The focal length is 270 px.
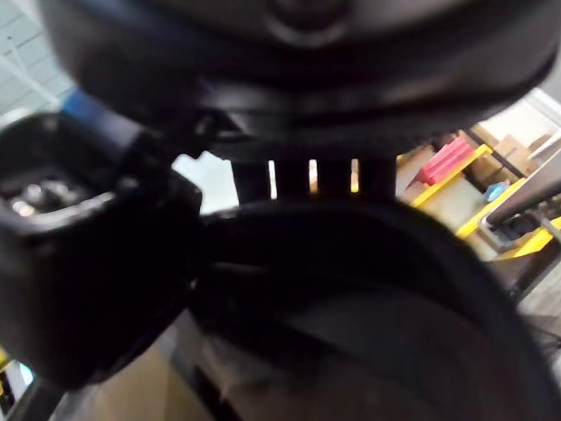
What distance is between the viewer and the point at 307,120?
0.188 feet

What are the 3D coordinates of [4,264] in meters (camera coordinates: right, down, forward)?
(-0.049, 0.010, 0.049)

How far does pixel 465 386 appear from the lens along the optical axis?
2.62 inches

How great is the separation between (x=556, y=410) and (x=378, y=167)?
76mm

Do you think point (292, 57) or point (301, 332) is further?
point (301, 332)

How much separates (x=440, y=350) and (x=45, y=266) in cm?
8.6

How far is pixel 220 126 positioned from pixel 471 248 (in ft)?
0.243

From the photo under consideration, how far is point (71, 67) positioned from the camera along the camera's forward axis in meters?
0.053

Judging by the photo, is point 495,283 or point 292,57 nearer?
point 292,57

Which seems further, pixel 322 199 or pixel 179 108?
pixel 322 199

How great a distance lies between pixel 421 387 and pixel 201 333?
59 millimetres

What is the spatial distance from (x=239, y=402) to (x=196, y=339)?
19mm

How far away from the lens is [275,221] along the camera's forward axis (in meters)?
0.081

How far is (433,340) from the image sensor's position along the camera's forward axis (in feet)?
0.218

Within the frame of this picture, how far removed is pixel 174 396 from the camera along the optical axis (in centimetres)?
6.9

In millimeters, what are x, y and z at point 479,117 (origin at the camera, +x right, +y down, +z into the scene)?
(44, -21, 61)

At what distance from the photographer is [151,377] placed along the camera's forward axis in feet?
0.236

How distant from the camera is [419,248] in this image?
0.238 ft

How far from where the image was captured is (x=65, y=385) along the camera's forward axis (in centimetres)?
5.8

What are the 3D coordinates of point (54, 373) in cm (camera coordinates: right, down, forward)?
(-4.7, 3.4, 5.7)
